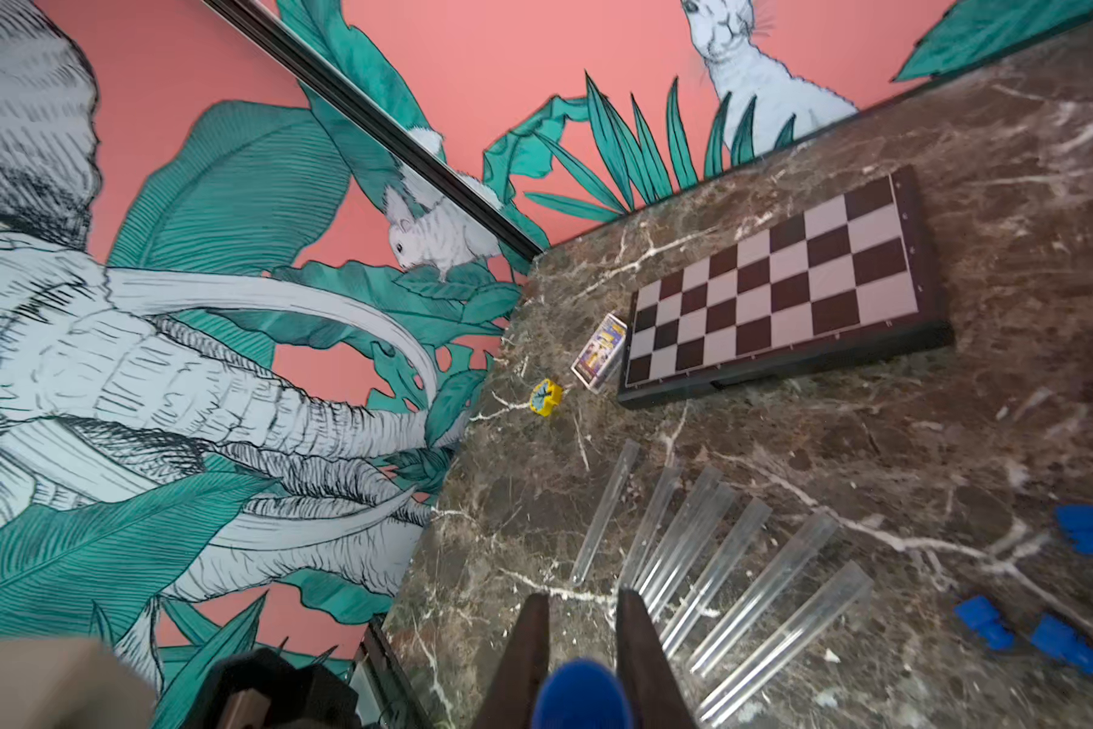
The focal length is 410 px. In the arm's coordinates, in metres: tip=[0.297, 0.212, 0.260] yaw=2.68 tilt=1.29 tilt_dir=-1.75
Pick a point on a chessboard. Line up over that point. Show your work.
Chessboard: pixel (823, 294)
Where the gripper would land: (882, 696)
Offset right in the picture ~ 0.069 m (measured parallel to the ground, though from here the point appears left of the landing spot)
Offset up in the picture ~ 0.238 m
Picture right, in the arm's axes = (cos(yaw), sin(yaw)) = (cos(2.68), sin(2.68)) = (-0.895, 0.445)
Picture up, in the arm's axes = (-sin(yaw), cos(yaw)) = (-0.445, -0.895)
Move = offset right * picture right + offset up * picture up = 0.069 * (-0.895, 0.445) + 0.238 * (-0.445, -0.895) = (-0.168, -0.182) m
New position = tip + move = (0.297, 0.212) + (-0.168, -0.182) = (0.129, 0.030) m
Length of the move = sqrt((-0.168)**2 + (-0.182)**2) = 0.248 m
Lined up to begin with (within 0.02 m)? 0.248 >= 0.02, so no
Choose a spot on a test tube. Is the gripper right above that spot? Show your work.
Test tube: pixel (629, 454)
Where the gripper would land: (882, 696)
Offset right in the picture ~ -0.153 m
Offset up in the picture ~ 0.203 m
Picture right, in the arm's axes = (cos(yaw), sin(yaw)) = (cos(2.68), sin(2.68)) = (-0.895, 0.445)
Picture up, in the arm's axes = (-sin(yaw), cos(yaw)) = (-0.445, -0.895)
Move = offset right * picture right + offset up * picture up = -0.153 * (-0.895, 0.445) + 0.203 * (-0.445, -0.895) = (0.047, -0.250) m
New position = tip + move = (0.297, 0.212) + (0.047, -0.250) = (0.344, -0.038) m
Length of the move = sqrt(0.047**2 + (-0.250)**2) = 0.254 m
Lined up (within 0.02 m)? 0.254 >= 0.02, so no
